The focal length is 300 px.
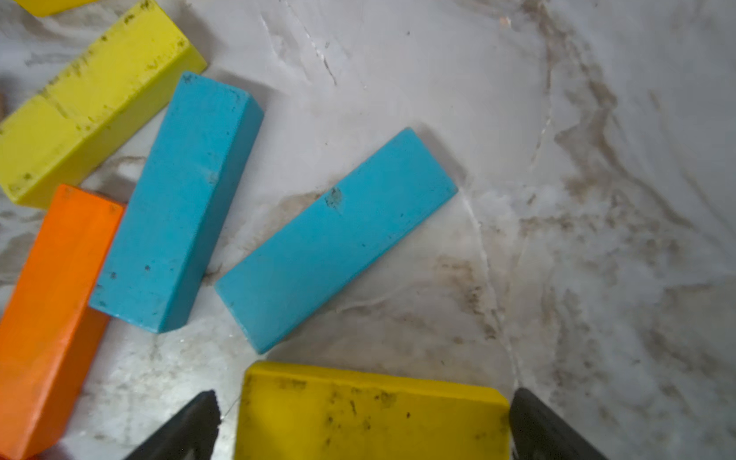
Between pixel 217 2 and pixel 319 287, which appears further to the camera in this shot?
pixel 217 2

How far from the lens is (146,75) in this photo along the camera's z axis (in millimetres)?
117

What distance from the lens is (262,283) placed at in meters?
0.11

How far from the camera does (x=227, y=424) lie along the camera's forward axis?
11.3 cm

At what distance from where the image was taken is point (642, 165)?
4.73 inches

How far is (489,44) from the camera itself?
12.9 cm

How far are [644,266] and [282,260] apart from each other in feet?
0.45

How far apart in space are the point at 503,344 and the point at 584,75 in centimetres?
10.8

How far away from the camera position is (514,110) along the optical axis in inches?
4.91

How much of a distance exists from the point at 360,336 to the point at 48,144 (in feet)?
0.46

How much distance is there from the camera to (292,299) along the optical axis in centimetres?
10.5

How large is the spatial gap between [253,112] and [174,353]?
95 mm

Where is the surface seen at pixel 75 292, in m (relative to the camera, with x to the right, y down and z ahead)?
(-0.108, 0.022, 0.108)

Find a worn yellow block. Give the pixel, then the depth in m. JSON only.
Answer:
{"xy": [373, 443], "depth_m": 0.091}

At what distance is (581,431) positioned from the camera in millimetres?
106

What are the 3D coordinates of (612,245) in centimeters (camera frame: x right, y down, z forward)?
(9.5, 0.6, 11.6)

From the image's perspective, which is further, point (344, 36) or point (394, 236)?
point (344, 36)

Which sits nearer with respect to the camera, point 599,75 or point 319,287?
point 319,287
